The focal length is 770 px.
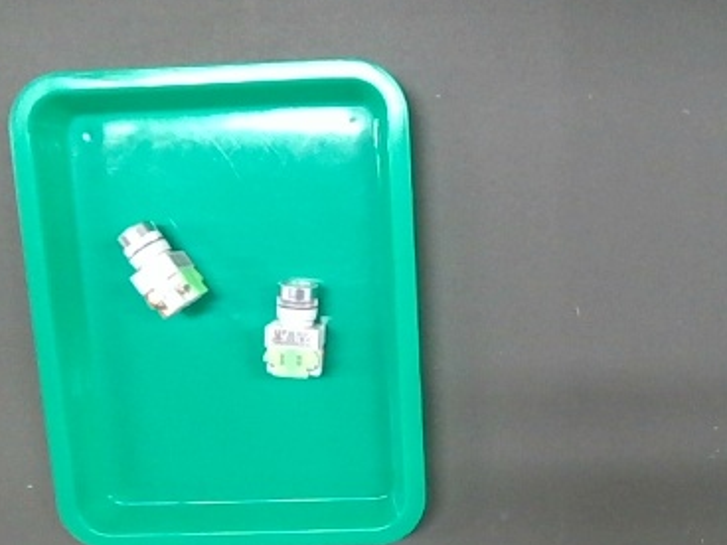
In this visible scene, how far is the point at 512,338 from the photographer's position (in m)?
0.533

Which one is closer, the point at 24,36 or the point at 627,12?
the point at 627,12

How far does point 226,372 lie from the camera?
1.847 ft

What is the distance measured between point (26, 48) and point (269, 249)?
0.213m

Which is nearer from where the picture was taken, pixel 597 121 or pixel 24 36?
pixel 597 121

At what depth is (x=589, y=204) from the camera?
51.8cm

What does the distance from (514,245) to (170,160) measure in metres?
0.245

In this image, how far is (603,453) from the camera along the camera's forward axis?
0.532m

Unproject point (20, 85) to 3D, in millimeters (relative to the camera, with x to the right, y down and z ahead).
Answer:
(-234, -127, 561)

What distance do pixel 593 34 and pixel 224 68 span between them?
0.798ft

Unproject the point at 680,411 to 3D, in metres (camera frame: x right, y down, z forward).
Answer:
(0.227, 0.099, 0.522)

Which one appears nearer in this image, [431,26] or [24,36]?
[431,26]

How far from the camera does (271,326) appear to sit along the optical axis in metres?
0.528

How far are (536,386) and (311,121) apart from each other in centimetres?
24.2

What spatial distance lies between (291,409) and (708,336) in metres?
0.302

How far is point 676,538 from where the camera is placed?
0.530 m

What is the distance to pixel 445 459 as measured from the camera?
54.7 cm

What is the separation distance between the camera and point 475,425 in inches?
21.36

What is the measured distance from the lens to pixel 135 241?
1.753 feet

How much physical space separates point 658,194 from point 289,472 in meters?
0.330

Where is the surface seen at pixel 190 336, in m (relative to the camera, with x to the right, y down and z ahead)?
(-0.123, 0.047, 0.564)
